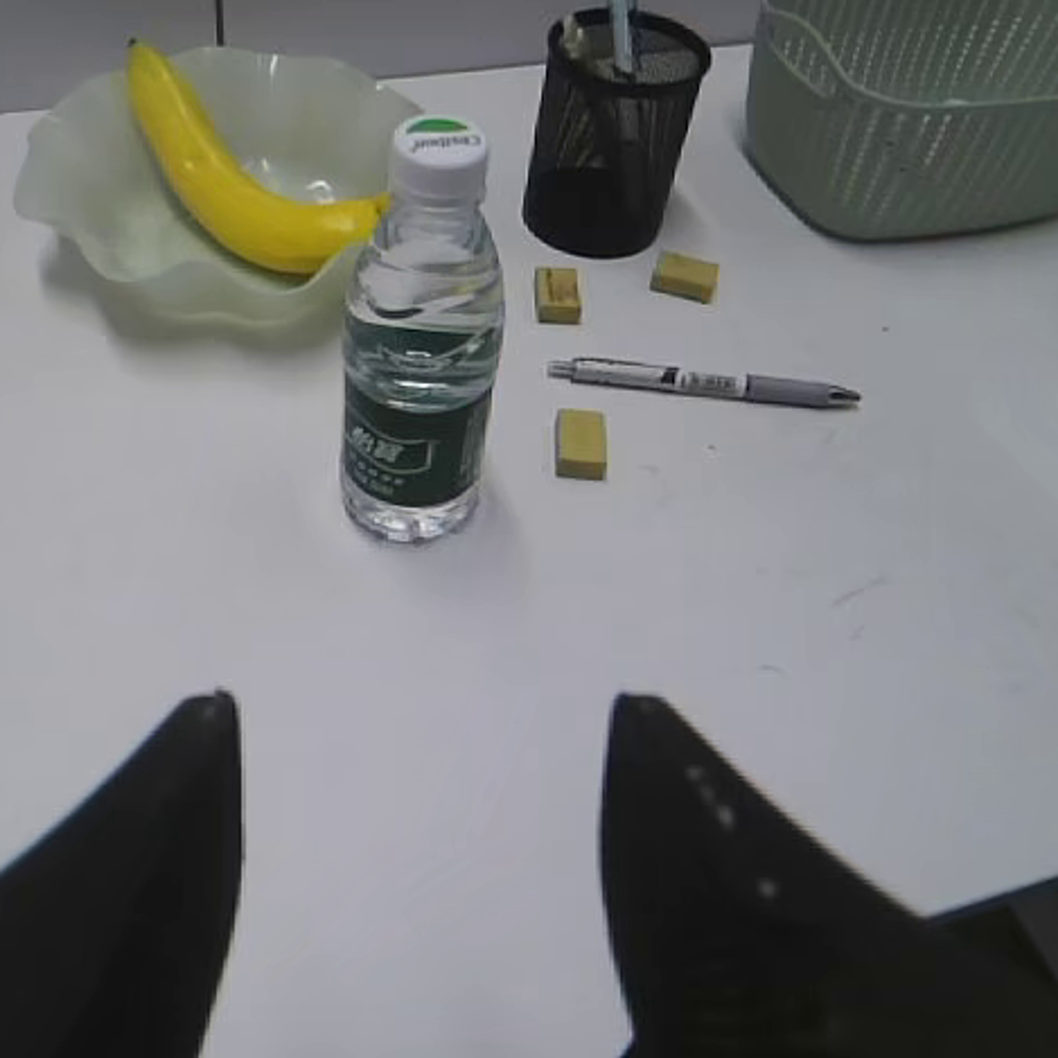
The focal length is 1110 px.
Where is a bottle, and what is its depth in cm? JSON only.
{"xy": [422, 362], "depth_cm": 38.5}
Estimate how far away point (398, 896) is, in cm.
35.5
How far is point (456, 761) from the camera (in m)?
0.39
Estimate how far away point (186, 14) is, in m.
0.66
